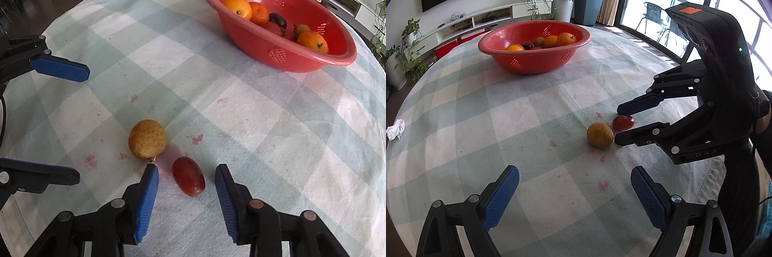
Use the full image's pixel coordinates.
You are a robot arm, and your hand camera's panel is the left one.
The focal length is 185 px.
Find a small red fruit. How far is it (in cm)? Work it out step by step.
Pixel: (188, 175)
Edge pixels: (176, 159), (201, 193)
Size in the image = sqrt((201 - 176)^2 + (193 - 159)^2) = 42 px
Physical size: about 2.7 cm
Depth = focal length * physical size / size in the image = 185 * 2.7 / 42 = 11.9 cm
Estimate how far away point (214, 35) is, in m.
0.207
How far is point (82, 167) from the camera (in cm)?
13.0
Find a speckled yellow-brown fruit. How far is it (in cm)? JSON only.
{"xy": [148, 138], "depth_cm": 11.9}
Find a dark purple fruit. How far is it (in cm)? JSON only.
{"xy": [278, 18], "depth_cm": 19.9}
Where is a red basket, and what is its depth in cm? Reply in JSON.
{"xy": [300, 61], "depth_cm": 14.1}
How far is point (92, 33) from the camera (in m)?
0.216
